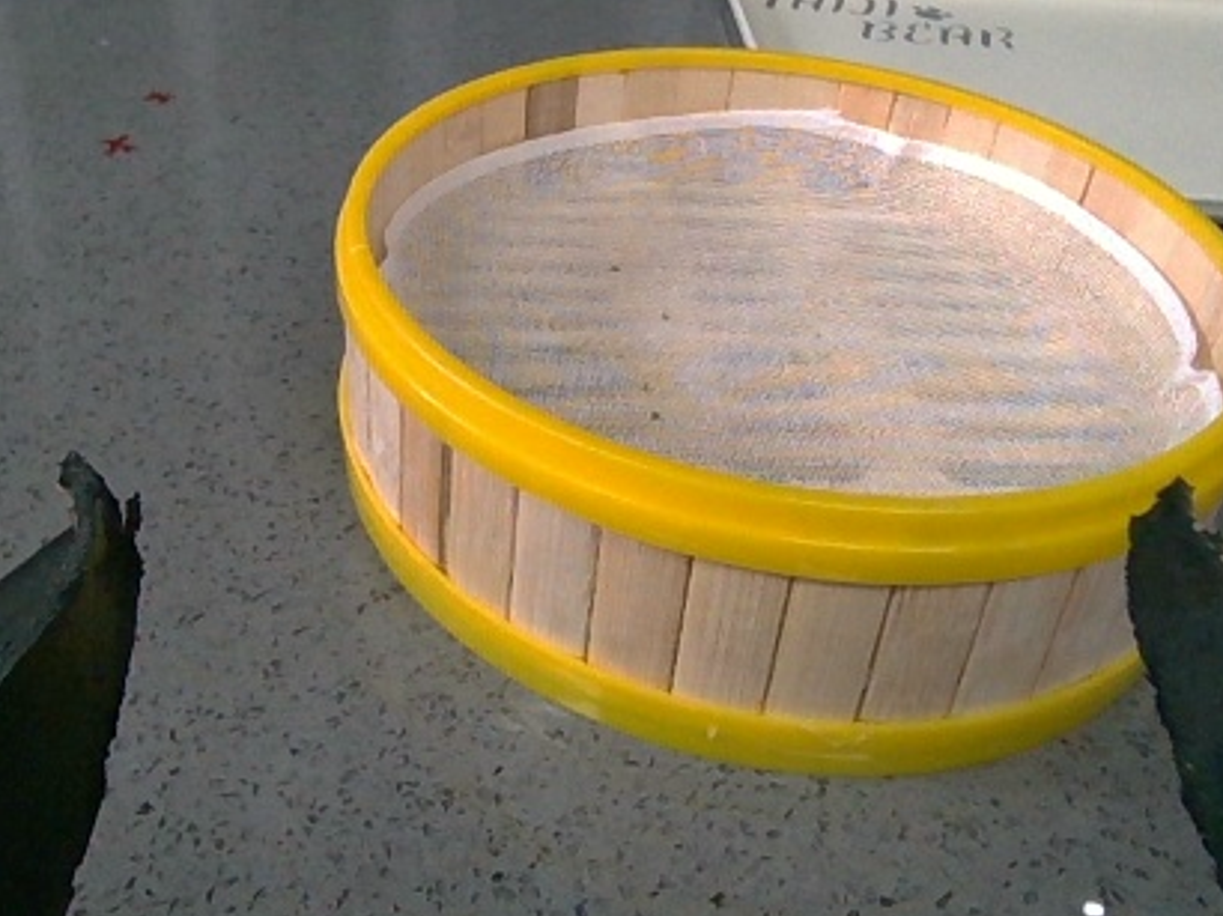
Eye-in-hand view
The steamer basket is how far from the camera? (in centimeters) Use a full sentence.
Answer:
The depth of the steamer basket is 21.5 centimetres.
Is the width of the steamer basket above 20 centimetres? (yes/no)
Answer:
No
